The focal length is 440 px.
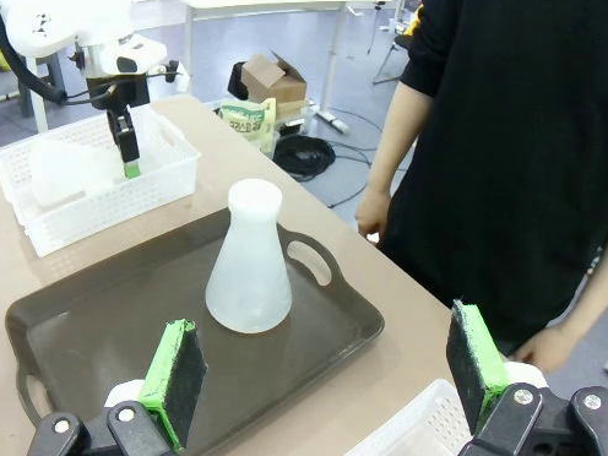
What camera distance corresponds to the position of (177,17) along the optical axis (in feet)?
14.11

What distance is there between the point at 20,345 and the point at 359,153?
2.33 m

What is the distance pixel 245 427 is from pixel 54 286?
29.2 cm

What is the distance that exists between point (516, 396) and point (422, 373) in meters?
0.44

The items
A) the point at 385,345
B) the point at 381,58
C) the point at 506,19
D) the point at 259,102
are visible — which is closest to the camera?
the point at 506,19

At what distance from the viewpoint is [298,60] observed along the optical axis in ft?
12.03

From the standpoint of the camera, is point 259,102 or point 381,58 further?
point 381,58

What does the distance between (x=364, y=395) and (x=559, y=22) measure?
0.47 metres

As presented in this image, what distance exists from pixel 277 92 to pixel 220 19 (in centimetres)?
273.9

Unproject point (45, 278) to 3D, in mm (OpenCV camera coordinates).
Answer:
(-347, 69, 524)

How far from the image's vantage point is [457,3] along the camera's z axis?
0.51 meters

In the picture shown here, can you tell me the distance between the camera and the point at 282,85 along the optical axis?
2.30m

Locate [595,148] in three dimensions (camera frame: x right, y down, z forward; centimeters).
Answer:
(33.2, -9.0, 42.4)

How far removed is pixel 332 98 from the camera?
122.36 inches

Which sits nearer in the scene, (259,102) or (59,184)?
(59,184)

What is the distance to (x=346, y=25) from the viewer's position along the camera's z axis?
15.276 feet

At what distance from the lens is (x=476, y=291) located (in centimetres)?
62.8

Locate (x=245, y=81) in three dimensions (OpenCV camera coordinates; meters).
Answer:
(-0.341, -0.848, 2.464)

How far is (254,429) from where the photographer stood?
1.385 ft

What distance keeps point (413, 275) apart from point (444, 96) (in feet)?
0.97

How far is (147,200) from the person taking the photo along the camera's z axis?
0.63m

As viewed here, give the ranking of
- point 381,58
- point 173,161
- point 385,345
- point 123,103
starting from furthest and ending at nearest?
point 381,58 > point 173,161 > point 123,103 > point 385,345
